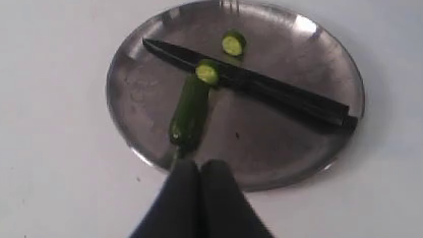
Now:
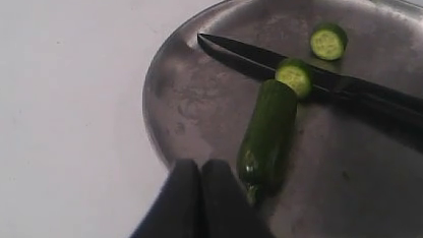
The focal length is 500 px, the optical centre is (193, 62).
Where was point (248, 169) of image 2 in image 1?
[175, 136]
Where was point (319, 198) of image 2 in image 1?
[220, 151]
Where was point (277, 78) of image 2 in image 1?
[196, 73]
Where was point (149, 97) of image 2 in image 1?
[111, 89]
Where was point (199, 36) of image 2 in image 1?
[144, 40]
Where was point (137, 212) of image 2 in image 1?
[107, 165]
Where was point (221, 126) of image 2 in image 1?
[159, 107]
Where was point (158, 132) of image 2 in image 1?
[117, 113]
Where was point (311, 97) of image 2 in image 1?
[219, 84]
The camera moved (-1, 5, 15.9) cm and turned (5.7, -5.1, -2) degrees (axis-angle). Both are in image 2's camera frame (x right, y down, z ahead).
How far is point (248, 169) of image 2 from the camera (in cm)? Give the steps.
In image 1: (175, 136)
Lens distortion: small
Without the rotation = (175, 136) rotated by (-5.7, 5.1, 2) degrees = (216, 188)
Disparity in x = 216 − 248 = -32 px
Pixels from centre = 216 − 193 = 23 px
Depth = (focal length × move right − pixels from centre × move ahead) ÷ disparity = (500 × (-1) − 23 × 15.9) ÷ (-32) = (-500 − 365.7) ÷ (-32) = -865.7 ÷ (-32) = 27.1 cm
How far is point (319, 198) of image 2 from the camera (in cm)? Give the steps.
In image 1: (220, 151)
Lens distortion: small
Without the rotation = (220, 151) rotated by (-5.7, 5.1, 2) degrees = (262, 206)
Disparity in x = 262 − 319 = -57 px
Pixels from centre = 262 − 193 = 69 px
Depth = (focal length × move right − pixels from centre × move ahead) ÷ disparity = (500 × (-1) − 69 × 15.9) ÷ (-57) = (-500 − 1097.1) ÷ (-57) = -1597.1 ÷ (-57) = 28.0 cm
